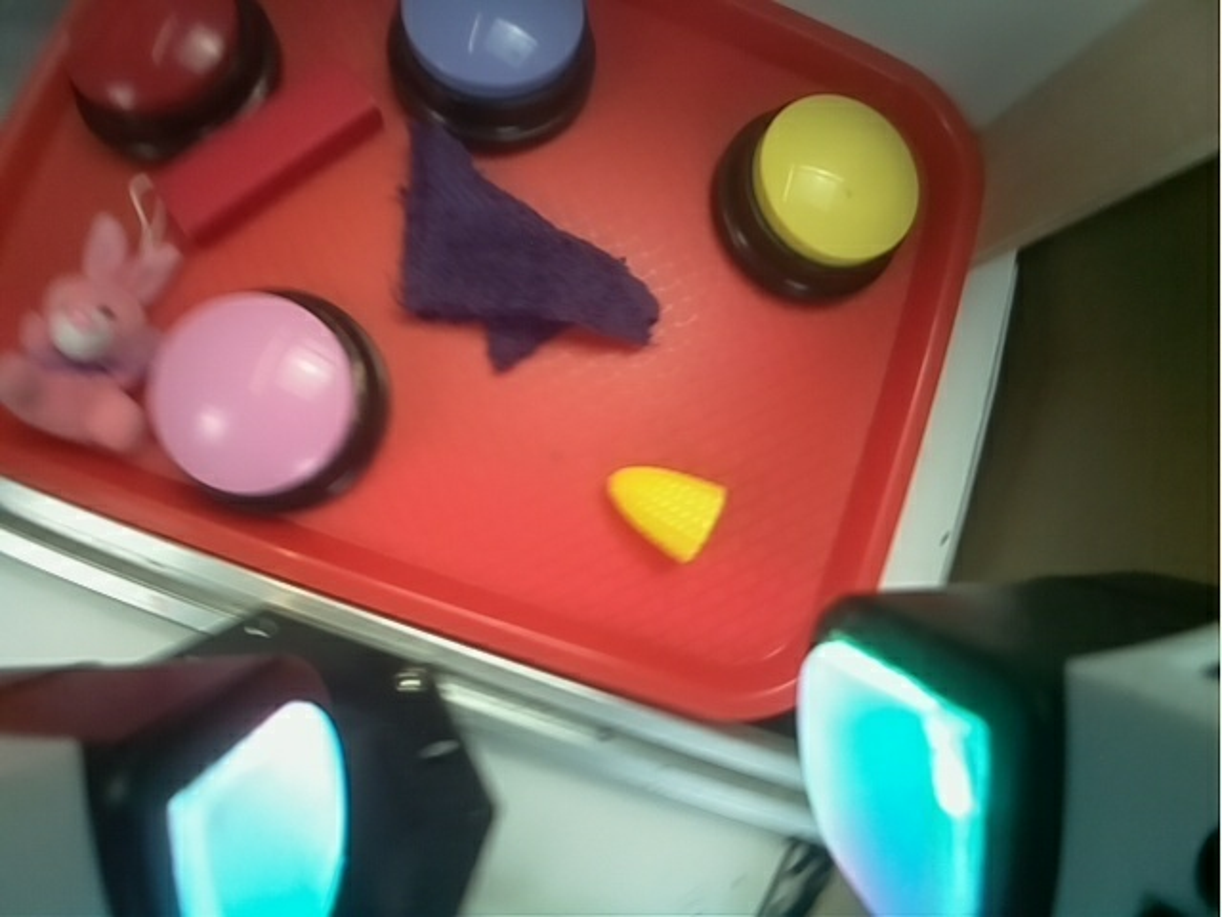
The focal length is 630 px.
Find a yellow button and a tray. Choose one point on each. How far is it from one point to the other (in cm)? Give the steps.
Yellow button: pixel (833, 182), depth ≈ 23.6 cm
Tray: pixel (575, 612), depth ≈ 25.4 cm
Offset in the image plane ≈ 19.4 cm
Depth offset = 25.4 - 23.6 = 1.8 cm
Distance = √(offset in the image plane² + depth offset²) = √(19.4² + 1.8²) = 19.5 cm
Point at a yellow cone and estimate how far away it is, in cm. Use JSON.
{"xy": [667, 512], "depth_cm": 23.4}
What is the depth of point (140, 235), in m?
0.237
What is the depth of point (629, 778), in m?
0.245
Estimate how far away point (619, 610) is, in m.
0.256
